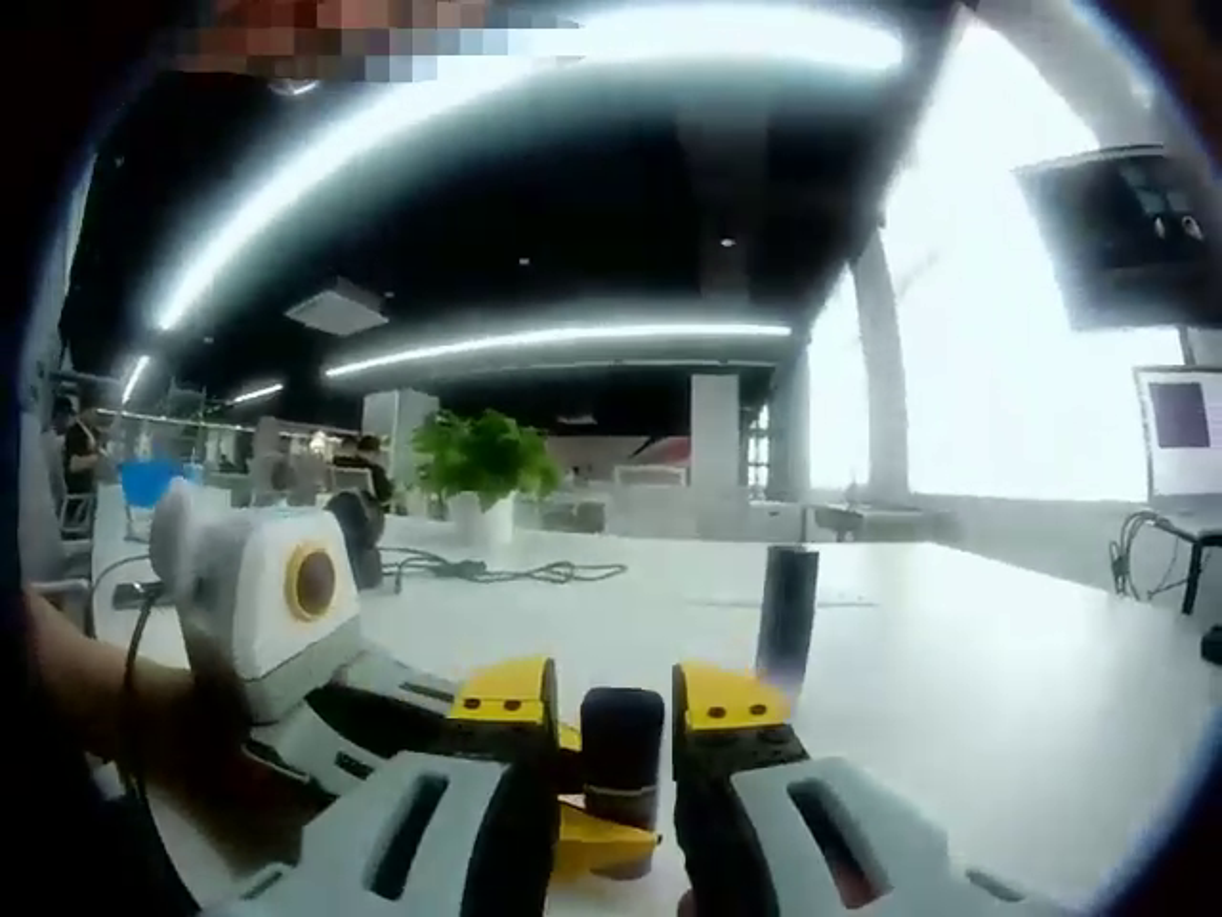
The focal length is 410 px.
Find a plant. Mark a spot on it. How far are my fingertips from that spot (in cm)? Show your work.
Where the fingertips would meet: pixel (663, 636), depth ~ 12.8 cm
Plant: pixel (485, 457), depth ~ 82.7 cm
Forward = object depth - fingertip depth = 82.7 - 12.8 = 69.9 cm
Right of the fingertips ~ -31.9 cm
Down from the fingertips ~ -8.5 cm
Straight-line distance = sqrt(forward**2 + right**2 + down**2) = sqrt(69.9**2 + (-31.9)**2 + (-8.5)**2) = 77.3 cm
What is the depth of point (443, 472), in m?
0.805
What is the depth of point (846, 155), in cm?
158.2
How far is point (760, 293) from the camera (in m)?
3.353
